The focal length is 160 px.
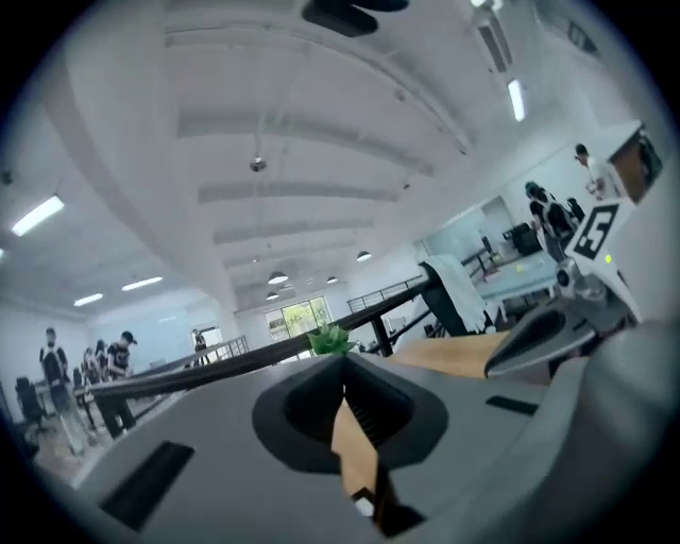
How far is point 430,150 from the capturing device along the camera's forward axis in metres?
2.987

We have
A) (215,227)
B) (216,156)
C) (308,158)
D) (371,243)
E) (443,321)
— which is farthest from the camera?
(371,243)

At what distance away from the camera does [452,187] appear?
13.012 feet

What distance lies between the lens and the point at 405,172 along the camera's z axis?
147.53 inches

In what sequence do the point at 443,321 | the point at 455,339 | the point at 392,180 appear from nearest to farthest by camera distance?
1. the point at 455,339
2. the point at 443,321
3. the point at 392,180

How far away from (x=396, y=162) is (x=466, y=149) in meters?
1.961

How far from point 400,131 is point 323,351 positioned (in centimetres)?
376.7

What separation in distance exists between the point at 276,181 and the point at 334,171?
4.081ft

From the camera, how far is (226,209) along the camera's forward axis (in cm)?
293.4

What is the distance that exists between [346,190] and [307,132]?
6.682 feet

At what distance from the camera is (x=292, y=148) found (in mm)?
2261

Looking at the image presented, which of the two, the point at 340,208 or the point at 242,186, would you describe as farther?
the point at 340,208

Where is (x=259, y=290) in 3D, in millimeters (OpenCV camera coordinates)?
(-3341, 765, 6196)

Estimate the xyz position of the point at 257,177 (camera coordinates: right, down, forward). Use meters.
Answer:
(-1.603, -1.828, 2.636)

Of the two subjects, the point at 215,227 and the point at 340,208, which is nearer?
the point at 215,227

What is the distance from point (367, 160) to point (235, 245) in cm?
417.4

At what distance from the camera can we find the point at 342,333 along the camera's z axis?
46.8 centimetres

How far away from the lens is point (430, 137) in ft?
8.468

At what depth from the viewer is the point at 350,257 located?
23.512 feet

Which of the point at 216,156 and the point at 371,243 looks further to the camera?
the point at 371,243

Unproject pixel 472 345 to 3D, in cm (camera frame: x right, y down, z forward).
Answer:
(51.7, 29.0, 49.1)

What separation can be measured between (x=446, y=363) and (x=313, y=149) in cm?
332.4

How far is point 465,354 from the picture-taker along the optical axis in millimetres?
463
